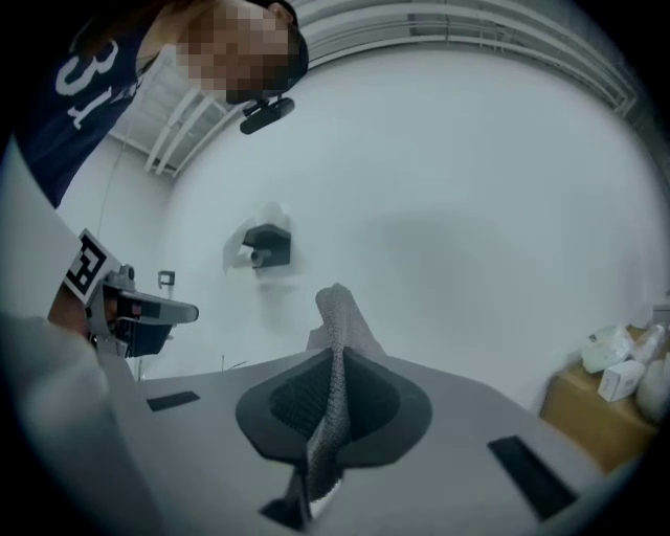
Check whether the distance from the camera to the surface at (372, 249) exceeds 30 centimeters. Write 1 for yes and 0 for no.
1

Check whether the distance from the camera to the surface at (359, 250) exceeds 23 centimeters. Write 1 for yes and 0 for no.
1

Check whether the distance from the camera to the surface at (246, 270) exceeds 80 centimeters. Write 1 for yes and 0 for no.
0

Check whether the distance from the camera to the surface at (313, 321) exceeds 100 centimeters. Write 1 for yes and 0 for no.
0

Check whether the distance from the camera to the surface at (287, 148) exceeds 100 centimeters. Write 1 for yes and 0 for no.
0

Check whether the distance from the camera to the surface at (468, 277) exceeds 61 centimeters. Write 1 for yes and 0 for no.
0

